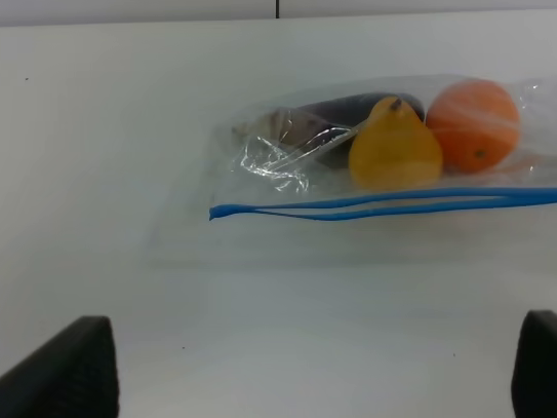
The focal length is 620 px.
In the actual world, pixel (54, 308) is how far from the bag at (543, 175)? 41.2 cm
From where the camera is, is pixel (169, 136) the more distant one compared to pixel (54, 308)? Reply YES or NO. YES
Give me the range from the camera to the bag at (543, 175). 54.0 cm
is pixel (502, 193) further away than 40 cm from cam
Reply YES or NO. YES
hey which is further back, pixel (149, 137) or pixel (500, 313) pixel (149, 137)
